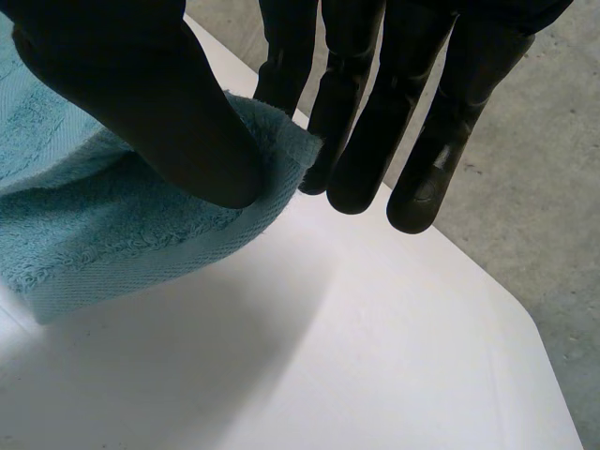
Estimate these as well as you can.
between the surface at (493, 142) and the surface at (58, 409) which is further from camera
The surface at (493, 142)
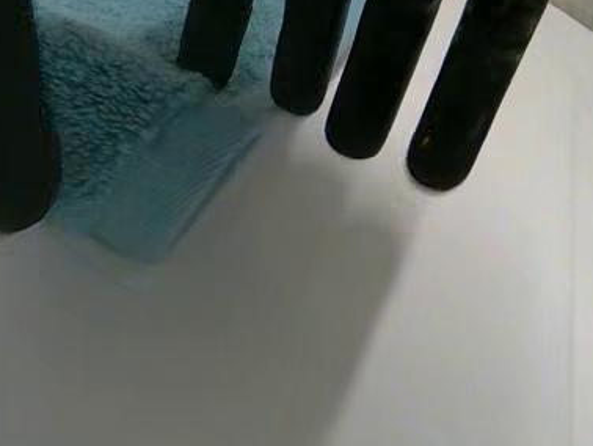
between the surface at (341, 416) and the surface at (570, 365) which is further from camera
The surface at (570, 365)
